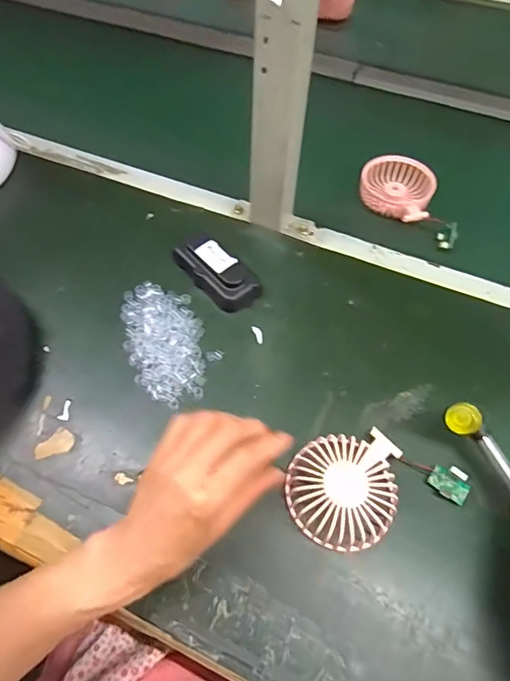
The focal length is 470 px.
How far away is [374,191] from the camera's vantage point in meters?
0.59

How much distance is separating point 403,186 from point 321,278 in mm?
200

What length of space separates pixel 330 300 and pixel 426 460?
181 millimetres

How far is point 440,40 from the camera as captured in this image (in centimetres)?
101.0

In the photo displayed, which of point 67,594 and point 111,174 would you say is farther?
point 111,174

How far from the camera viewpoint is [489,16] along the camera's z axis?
3.147 ft

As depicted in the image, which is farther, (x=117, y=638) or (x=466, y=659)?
(x=117, y=638)

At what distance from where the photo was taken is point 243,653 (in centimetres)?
34.7

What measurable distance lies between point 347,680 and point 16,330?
400 mm

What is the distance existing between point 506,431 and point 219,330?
0.28 m

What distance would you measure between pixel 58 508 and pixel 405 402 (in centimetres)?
32.1

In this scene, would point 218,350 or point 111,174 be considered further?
point 111,174

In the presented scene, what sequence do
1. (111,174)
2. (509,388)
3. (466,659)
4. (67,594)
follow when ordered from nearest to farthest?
(67,594) < (466,659) < (509,388) < (111,174)

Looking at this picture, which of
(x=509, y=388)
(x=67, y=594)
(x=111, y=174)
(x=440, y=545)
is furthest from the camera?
(x=111, y=174)

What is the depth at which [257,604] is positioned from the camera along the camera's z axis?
36.2cm

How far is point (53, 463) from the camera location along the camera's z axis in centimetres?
41.0

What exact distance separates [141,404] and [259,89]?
0.31 meters

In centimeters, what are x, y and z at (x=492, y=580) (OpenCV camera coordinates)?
(18.3, 18.5, 37.6)

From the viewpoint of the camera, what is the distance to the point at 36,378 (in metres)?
0.45

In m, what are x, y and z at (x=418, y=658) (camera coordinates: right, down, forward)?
(0.117, 0.228, 0.349)

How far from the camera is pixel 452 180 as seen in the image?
1.05m

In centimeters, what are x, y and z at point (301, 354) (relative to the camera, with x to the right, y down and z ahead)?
(4.6, 1.3, 47.0)

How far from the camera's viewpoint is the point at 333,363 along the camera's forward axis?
0.46 metres
